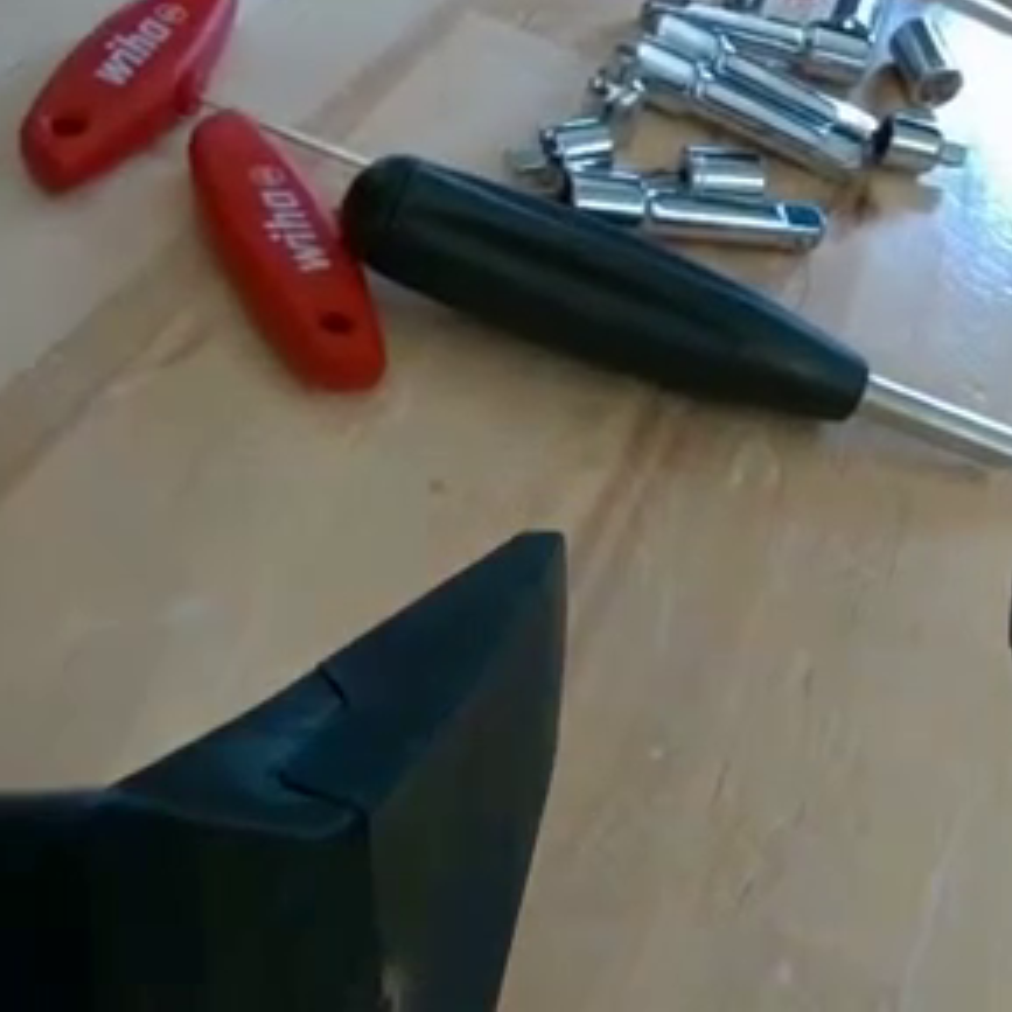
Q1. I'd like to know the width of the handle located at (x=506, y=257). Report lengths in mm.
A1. 29 mm

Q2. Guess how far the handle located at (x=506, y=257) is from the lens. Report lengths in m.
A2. 0.239 m

